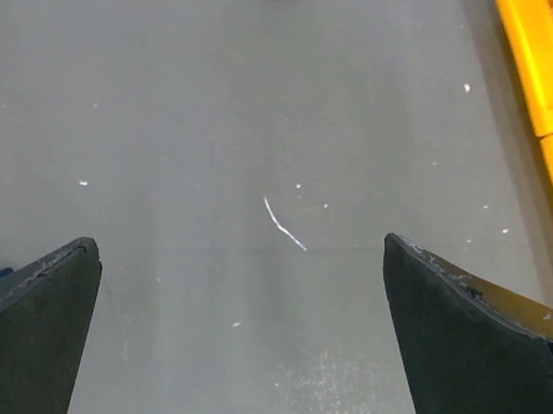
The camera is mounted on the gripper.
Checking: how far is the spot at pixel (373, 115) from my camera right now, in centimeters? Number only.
33.8
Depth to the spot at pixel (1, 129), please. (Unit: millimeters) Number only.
266
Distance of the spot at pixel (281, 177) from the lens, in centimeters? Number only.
30.8
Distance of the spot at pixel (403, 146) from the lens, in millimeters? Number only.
339
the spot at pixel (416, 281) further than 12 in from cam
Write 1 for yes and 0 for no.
0
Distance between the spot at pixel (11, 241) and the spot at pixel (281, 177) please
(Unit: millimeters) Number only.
161
